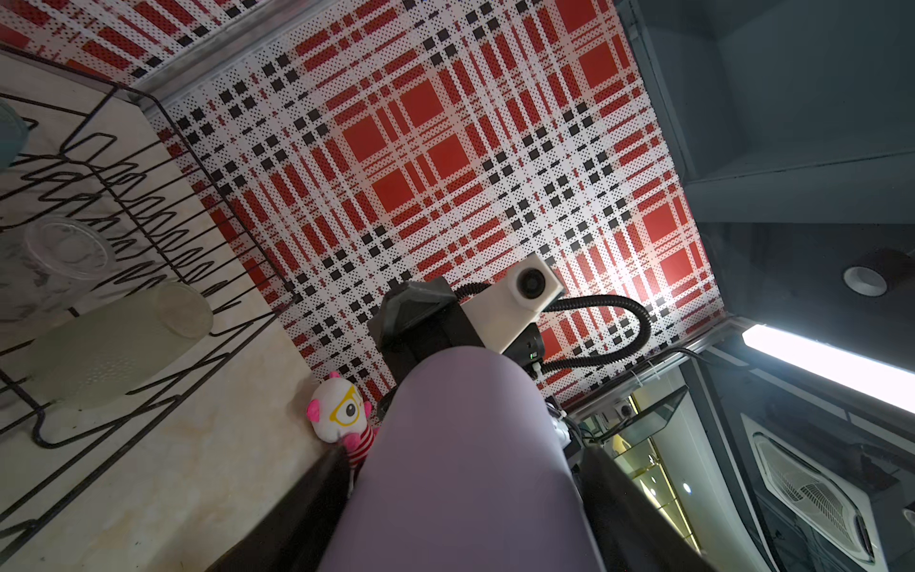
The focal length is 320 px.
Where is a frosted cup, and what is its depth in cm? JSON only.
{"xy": [96, 356], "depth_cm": 27.1}
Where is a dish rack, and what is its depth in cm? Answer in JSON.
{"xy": [167, 231], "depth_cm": 50.9}
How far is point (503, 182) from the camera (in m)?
0.72
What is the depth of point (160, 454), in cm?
35.5
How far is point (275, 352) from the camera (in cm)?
61.1
